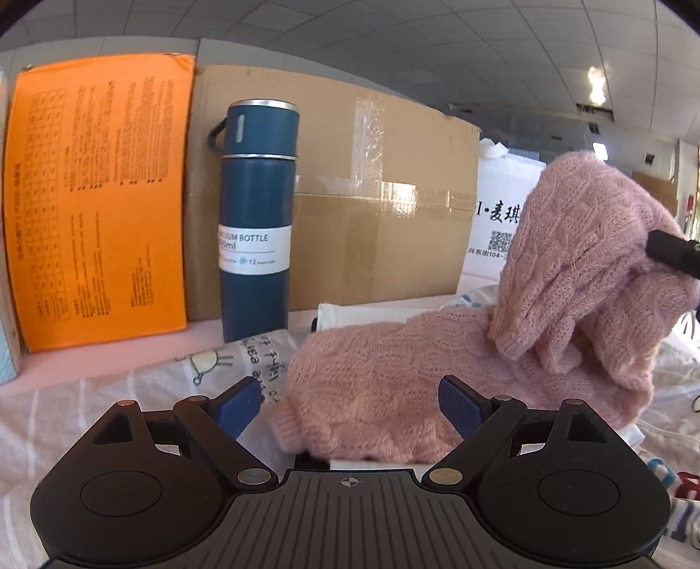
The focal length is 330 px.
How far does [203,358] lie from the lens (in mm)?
215

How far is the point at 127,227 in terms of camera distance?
0.759 ft

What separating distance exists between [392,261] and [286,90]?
0.222m

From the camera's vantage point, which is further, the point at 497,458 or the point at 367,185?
the point at 367,185

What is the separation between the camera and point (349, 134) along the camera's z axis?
0.305 m

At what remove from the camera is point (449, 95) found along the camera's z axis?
4119mm

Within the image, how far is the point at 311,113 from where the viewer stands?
11.12 inches

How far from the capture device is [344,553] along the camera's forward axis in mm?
41

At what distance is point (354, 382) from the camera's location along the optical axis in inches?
6.28

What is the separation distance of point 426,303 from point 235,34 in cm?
382.6

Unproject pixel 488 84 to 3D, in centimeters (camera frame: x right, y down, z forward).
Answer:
(178.1, -287.6, 336.4)

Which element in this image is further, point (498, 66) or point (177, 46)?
point (498, 66)

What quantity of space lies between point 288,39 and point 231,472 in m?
4.055

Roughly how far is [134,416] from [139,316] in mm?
232

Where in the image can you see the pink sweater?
(394, 394)

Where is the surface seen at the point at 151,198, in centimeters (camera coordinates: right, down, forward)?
(-17.8, -9.0, 23.6)

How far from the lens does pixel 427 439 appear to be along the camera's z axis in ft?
0.459
